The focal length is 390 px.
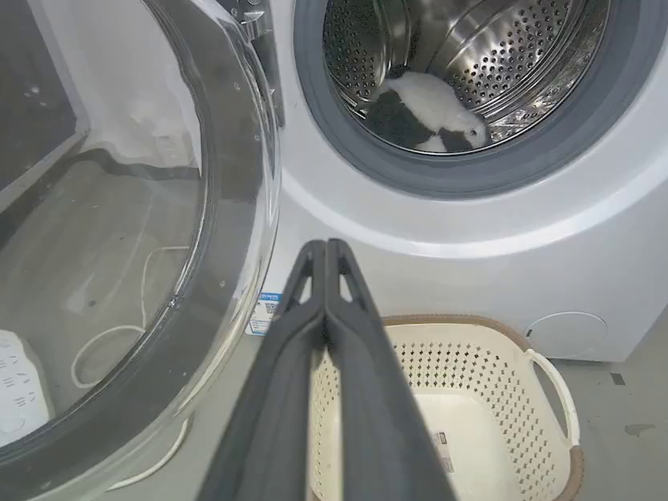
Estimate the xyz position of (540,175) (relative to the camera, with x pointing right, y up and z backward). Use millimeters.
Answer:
(231, 84, -433)

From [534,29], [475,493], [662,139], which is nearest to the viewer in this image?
[662,139]

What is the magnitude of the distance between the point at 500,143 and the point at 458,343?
0.919 ft

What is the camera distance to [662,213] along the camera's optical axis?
42.2cm

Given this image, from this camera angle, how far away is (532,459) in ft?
1.562

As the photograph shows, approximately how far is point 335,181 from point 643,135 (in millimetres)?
331

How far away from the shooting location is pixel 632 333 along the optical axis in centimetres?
55.7

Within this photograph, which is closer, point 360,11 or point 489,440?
point 489,440

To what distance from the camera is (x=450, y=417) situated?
0.586 meters

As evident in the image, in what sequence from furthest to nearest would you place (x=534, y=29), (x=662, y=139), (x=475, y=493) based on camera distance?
(x=534, y=29) → (x=475, y=493) → (x=662, y=139)

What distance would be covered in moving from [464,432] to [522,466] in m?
0.089

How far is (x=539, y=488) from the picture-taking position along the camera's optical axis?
440 mm

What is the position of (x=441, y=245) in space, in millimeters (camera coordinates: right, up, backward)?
(140, 6, -511)

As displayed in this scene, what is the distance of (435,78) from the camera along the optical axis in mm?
623

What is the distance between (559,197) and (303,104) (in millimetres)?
311

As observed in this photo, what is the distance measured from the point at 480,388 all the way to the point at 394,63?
22.77 inches

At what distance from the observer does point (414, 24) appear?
2.202 feet

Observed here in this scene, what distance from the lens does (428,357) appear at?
0.581 metres

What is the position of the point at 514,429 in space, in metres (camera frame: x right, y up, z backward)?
(0.238, -0.237, -0.527)

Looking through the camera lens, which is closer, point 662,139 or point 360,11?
point 662,139

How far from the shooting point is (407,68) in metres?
0.716

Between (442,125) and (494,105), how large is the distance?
4.26 inches

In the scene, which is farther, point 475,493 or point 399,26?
point 399,26
